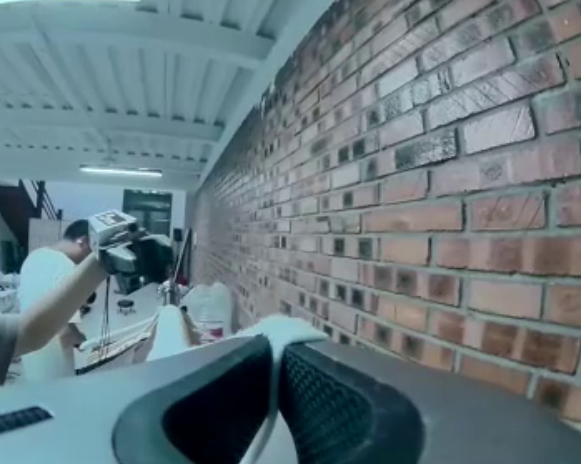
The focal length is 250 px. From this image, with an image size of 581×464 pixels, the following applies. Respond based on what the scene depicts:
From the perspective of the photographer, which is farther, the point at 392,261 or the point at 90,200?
the point at 90,200

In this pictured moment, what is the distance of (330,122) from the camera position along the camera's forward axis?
2.287ft

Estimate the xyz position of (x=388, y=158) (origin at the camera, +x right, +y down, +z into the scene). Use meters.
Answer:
(0.210, -0.153, 0.504)

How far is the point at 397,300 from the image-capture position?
478 mm

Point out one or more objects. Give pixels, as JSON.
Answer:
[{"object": "thin fabric", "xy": [273, 330]}]

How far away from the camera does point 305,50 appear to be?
832mm

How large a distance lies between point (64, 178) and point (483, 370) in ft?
16.423

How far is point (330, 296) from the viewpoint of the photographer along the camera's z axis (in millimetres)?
680

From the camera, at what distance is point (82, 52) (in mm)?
1207

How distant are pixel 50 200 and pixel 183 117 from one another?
558.0 centimetres

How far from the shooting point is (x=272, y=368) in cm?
10.3

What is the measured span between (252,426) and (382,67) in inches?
26.02

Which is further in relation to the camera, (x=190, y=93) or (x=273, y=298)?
(x=190, y=93)

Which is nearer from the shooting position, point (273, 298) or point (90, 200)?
point (273, 298)

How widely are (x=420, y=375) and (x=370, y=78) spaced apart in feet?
2.110

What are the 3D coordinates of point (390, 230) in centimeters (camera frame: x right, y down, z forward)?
(20.5, -0.2, 50.1)

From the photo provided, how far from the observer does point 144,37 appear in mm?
1043

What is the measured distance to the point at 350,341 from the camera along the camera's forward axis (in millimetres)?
591
